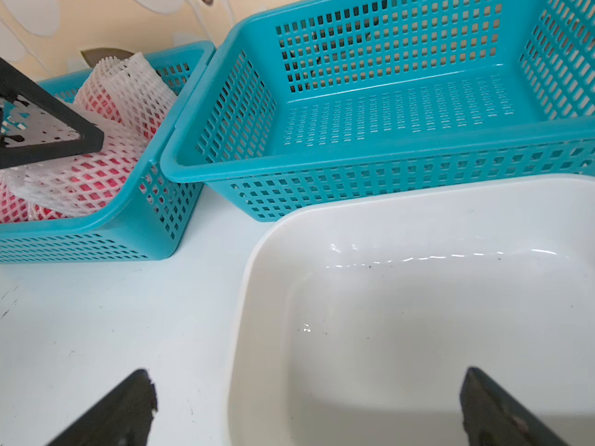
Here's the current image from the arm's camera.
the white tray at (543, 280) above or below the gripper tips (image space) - Above.
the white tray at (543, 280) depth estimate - 21.5 cm.
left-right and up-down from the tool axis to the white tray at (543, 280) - 16.8 cm to the right, 4.7 cm down.
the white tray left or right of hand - Right.
